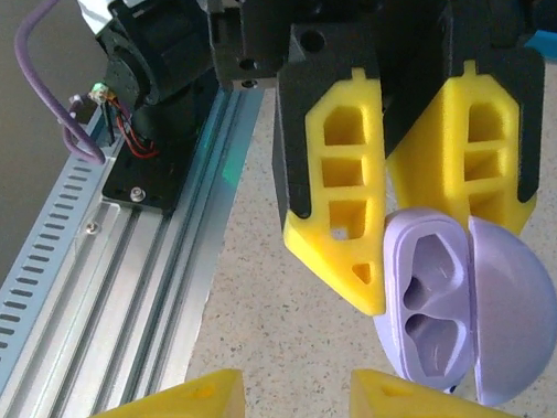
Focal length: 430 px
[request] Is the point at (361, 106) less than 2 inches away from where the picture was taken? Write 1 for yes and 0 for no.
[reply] 0
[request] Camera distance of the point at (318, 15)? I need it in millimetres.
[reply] 114 millimetres.
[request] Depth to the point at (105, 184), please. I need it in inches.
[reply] 16.4 inches.
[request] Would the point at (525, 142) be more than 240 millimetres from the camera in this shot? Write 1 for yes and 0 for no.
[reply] 0
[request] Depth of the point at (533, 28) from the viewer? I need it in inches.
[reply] 5.2 inches.
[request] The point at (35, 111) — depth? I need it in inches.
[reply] 18.5 inches.
